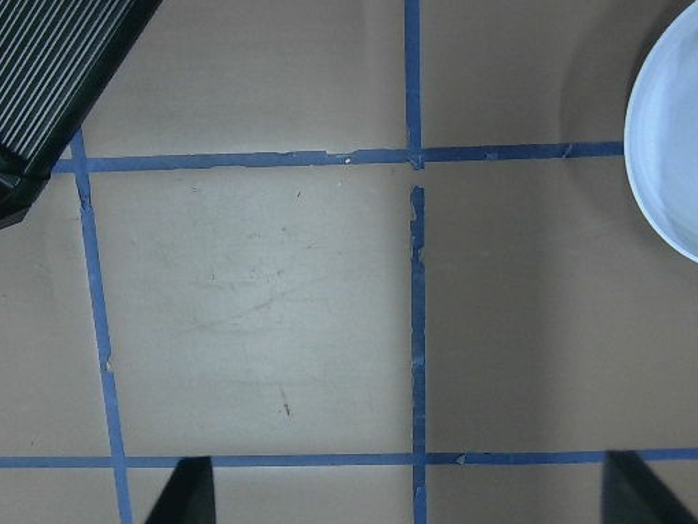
depth at the spot at (288, 457)	50.7 cm
nearest to cam (the spot at (554, 416)|the spot at (41, 54))	the spot at (41, 54)
the spot at (373, 65) depth	42.5 cm
range to the spot at (107, 132)	44.3 cm
